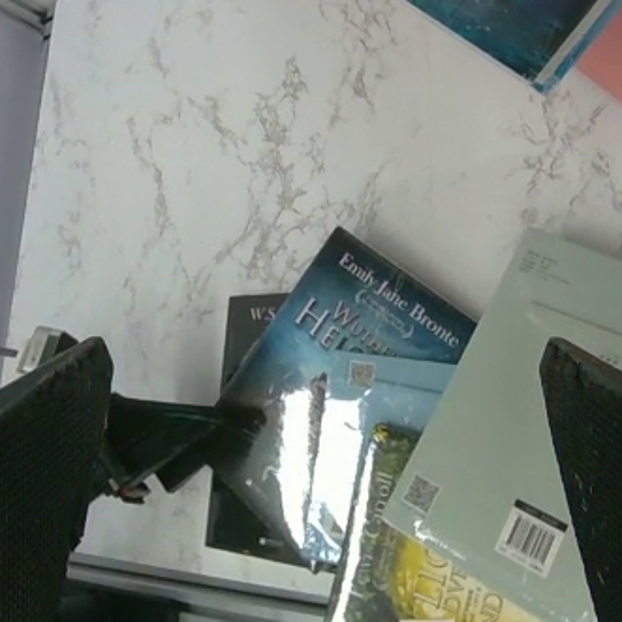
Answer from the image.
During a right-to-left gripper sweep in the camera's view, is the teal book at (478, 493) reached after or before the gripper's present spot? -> Before.
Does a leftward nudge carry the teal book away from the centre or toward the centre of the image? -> Toward the centre.
